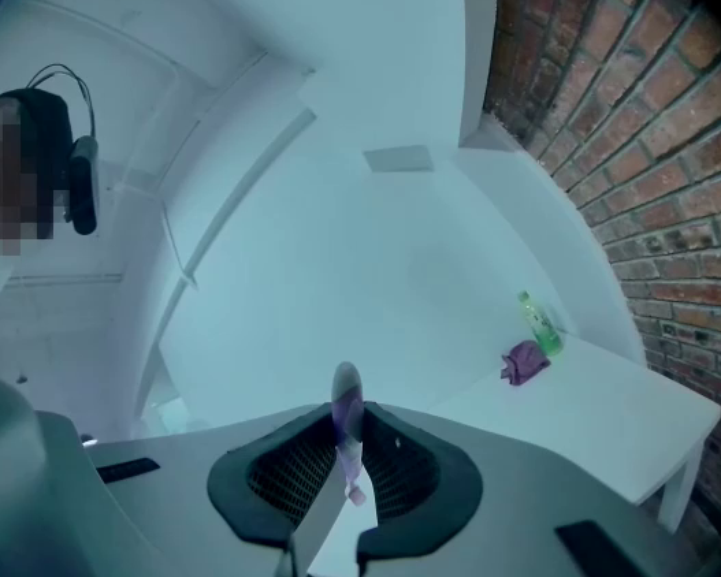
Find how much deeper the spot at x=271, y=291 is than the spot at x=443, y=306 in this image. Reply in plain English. The spot at x=271, y=291 sits deeper in the scene than the spot at x=443, y=306, by 23 centimetres.
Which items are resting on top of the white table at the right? a green bottle and a purple cloth
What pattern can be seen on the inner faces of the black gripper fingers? The inner faces have a grid-like mesh pattern.
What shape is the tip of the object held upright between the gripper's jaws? rounded
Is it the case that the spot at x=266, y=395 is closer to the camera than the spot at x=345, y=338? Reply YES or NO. NO
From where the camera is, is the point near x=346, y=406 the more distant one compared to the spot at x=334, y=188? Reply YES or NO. NO
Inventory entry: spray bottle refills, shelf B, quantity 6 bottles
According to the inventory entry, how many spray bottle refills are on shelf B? The entry lists 6 bottles of spray bottle refills on shelf B.
